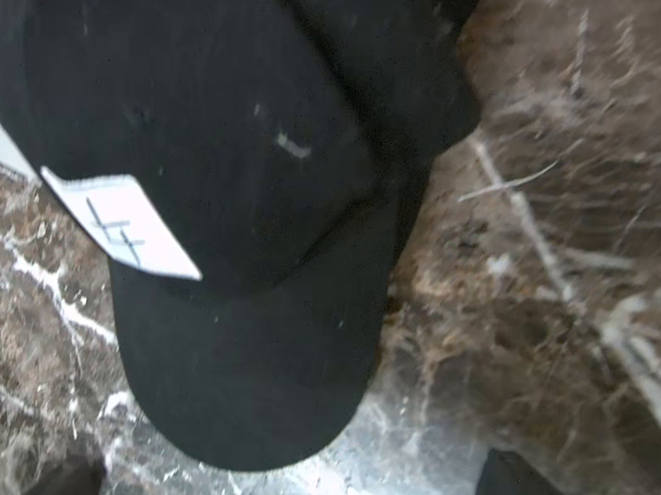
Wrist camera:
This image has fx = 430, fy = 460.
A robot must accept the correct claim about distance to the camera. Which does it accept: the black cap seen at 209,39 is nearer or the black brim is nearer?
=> the black cap is nearer
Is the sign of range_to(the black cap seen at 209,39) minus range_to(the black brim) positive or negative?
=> negative
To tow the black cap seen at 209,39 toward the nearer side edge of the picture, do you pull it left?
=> yes
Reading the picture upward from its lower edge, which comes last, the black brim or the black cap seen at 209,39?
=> the black cap
